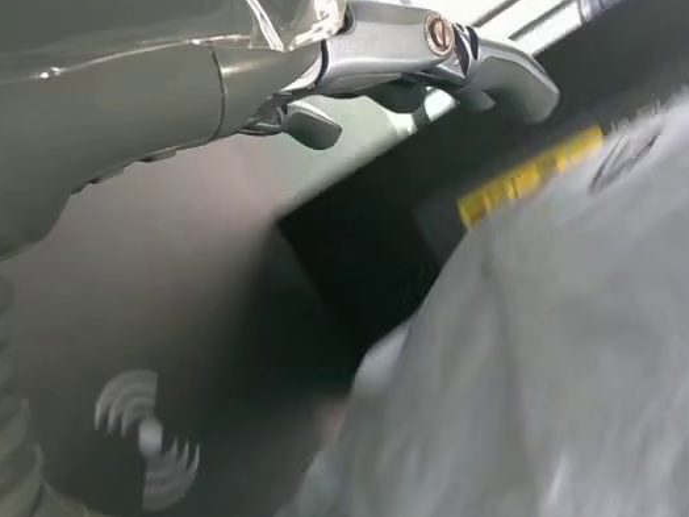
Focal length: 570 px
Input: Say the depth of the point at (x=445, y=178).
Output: I'd estimate 12.8 in.
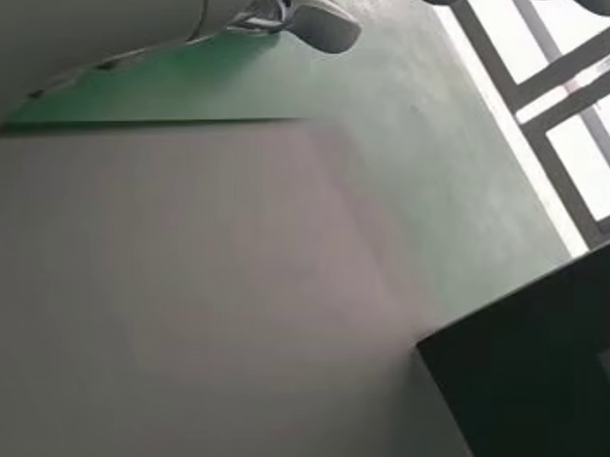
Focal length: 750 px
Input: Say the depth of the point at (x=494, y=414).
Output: I'd estimate 15.4 in.
